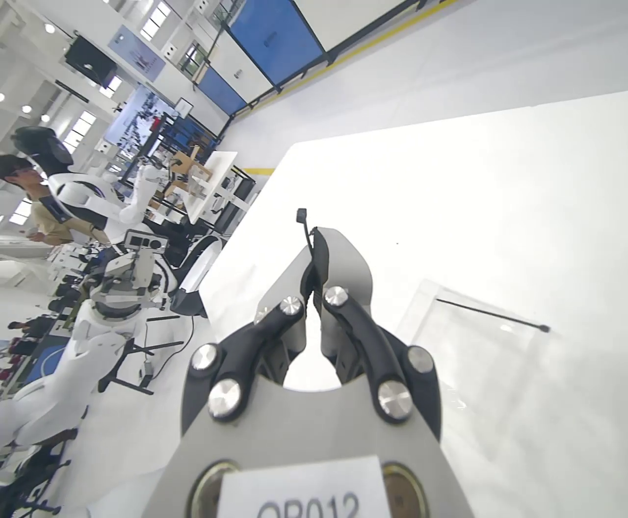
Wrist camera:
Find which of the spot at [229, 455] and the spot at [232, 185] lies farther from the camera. The spot at [232, 185].
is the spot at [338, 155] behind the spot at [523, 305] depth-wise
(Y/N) Y.
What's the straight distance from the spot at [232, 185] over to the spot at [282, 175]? 204.4cm.
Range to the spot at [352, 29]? 214.5cm.
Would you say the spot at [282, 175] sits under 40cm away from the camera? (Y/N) N.
